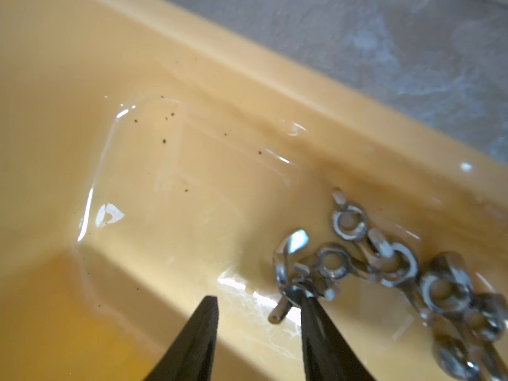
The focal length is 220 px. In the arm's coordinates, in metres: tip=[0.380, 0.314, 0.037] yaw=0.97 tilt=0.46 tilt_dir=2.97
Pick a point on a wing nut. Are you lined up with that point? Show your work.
Wing nut: pixel (281, 270)
Where the gripper would land: (267, 289)
Offset right in the picture ≈ 0.008 m
Offset up in the picture ≈ 0.013 m
Picture right, in the arm's axes = (cos(yaw), sin(yaw)) = (cos(0.97), sin(0.97)) = (0.565, 0.825)
Picture up, in the arm's axes = (-sin(yaw), cos(yaw)) = (-0.825, 0.565)
Move = offset right × picture right + offset up × picture up = 0.008 × (0.565, 0.825) + 0.013 × (-0.825, 0.565) = (-0.006, 0.014) m
New position = tip + move = (0.380, 0.314) + (-0.006, 0.014) = (0.374, 0.328) m
Distance to move = √((-0.006)² + 0.014²) = 0.015 m
Lined up (within 0.02 m)? 0.015 < 0.02, so yes
